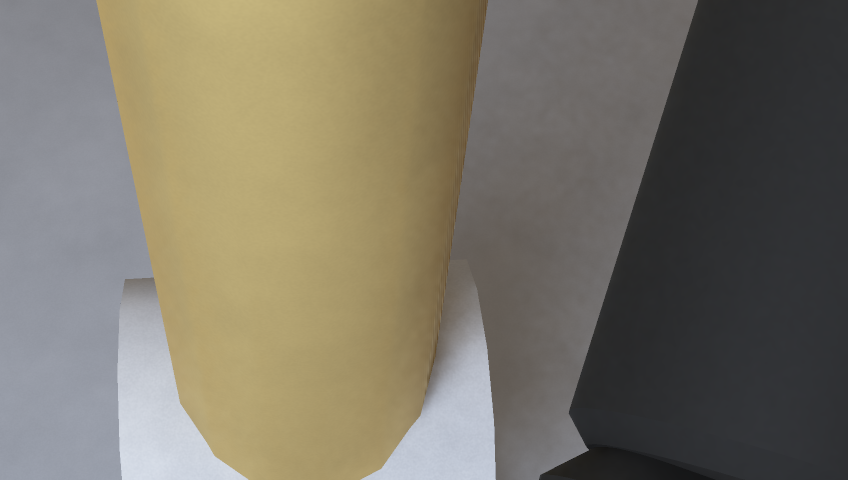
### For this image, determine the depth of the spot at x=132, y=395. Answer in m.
about 0.439 meters

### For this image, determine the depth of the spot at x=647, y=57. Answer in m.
about 0.802 meters

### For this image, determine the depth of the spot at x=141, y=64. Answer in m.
about 0.275 meters

